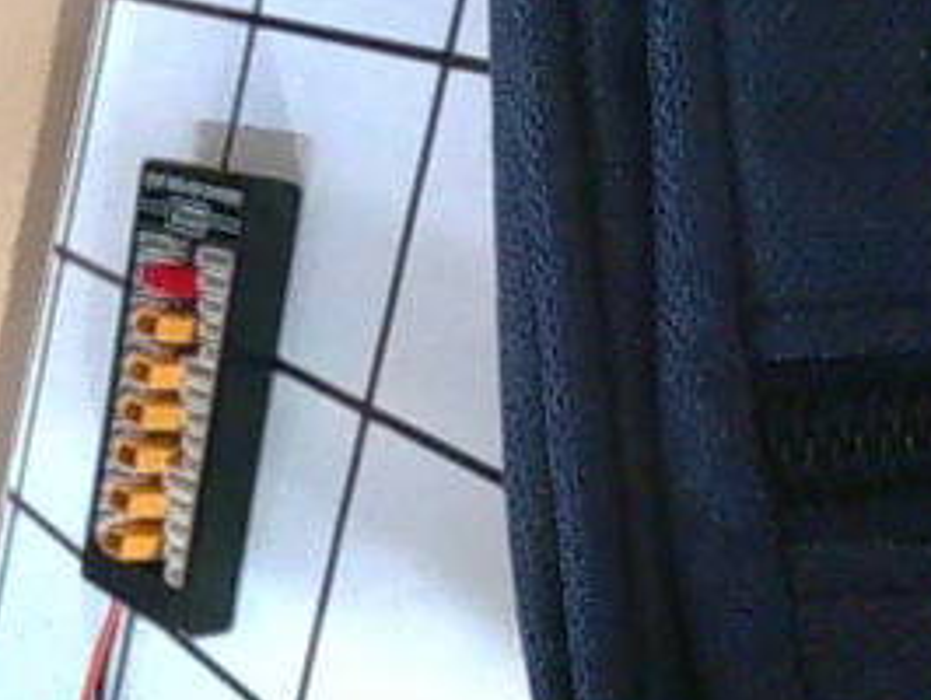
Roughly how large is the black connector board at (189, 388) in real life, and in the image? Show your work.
Actual size ~ 14.1 cm
Endpoints: (155, 619), (223, 169)
Apparent size = sqrt((223 - 155)**2 + (619 - 169)**2) = 455 px
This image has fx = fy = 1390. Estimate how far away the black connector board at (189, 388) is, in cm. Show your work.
Depth = focal length * actual size / apparent size = 1390 * 14.1 / 455 = 43.1 cm
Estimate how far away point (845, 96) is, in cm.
10.0
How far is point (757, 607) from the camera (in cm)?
9.2
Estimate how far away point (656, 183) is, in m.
0.094
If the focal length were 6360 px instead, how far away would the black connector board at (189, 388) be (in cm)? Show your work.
Depth = focal length * actual size / apparent size = 6360 * 14.1 / 455 = 197.1 cm
